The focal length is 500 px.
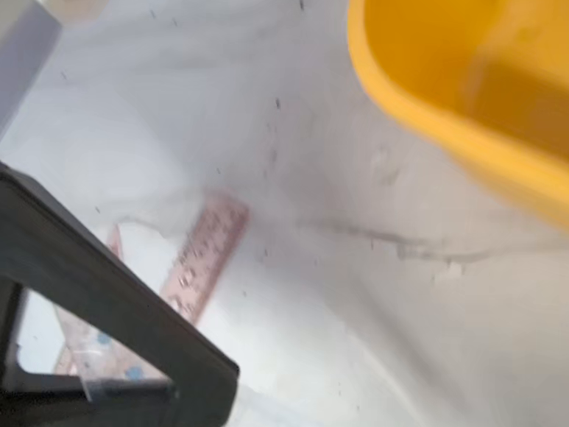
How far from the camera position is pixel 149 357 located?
4.37 inches

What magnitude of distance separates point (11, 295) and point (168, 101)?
219 millimetres

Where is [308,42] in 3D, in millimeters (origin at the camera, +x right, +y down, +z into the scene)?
(10, -77, 260)

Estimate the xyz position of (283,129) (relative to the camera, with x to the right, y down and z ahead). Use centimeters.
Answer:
(-0.2, -3.6, 24.7)

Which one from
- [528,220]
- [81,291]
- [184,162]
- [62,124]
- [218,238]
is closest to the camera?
[81,291]

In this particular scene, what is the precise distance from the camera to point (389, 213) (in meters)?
0.20

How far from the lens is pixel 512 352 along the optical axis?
0.16 meters

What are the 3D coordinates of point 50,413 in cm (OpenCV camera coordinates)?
(-5.6, 4.5, 10.9)

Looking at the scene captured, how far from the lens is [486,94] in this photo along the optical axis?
195 mm

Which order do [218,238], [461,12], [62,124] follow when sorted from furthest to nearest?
[62,124]
[218,238]
[461,12]

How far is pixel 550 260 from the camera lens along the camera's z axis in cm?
16.2

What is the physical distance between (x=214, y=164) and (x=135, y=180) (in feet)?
0.21

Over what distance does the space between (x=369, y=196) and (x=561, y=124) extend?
0.07 meters

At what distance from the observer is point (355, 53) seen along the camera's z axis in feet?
0.48

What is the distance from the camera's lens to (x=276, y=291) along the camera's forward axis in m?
0.21

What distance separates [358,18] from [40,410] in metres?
0.13

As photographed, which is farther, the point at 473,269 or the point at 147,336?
the point at 473,269

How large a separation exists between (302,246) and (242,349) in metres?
0.05

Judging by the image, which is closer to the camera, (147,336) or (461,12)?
(147,336)

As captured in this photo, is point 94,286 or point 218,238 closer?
point 94,286

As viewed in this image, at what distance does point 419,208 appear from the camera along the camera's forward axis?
0.631 feet

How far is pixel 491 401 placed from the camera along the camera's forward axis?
6.04 inches

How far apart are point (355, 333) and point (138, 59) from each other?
0.819 feet
